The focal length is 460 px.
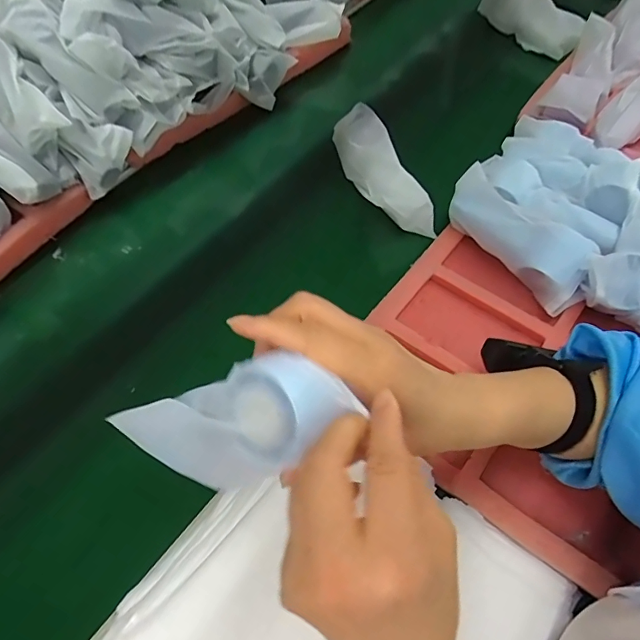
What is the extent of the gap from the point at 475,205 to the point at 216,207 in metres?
0.47

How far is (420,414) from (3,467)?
0.64 meters

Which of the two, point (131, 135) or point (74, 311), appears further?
point (74, 311)

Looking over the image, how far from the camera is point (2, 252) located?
0.57m

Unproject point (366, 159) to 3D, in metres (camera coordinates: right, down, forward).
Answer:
(0.059, -0.196, 0.579)

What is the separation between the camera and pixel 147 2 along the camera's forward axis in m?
0.61

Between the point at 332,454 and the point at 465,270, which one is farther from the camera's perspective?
the point at 465,270

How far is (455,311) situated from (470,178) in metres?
0.14

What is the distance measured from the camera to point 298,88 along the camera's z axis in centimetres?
76.1

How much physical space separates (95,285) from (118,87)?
26.9 centimetres

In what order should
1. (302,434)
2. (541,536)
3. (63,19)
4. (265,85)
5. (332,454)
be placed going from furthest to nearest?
(265,85) → (63,19) → (541,536) → (302,434) → (332,454)

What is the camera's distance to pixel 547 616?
0.33 m

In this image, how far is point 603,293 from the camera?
41.5cm

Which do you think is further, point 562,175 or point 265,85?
point 265,85

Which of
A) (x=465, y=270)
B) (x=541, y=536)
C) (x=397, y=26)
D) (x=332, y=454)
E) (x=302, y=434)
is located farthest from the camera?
(x=397, y=26)

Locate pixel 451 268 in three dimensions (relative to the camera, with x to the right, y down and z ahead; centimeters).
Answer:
(14.7, -5.6, 50.5)

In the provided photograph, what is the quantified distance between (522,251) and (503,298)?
0.05 metres

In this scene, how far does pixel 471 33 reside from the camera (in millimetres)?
886

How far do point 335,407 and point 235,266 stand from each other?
0.54m

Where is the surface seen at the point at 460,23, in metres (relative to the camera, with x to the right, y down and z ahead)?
(0.323, -0.669, 1.076)

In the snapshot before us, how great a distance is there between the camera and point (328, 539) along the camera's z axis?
0.558ft

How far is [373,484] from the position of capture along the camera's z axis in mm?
182

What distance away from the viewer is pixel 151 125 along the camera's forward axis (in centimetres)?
62.5
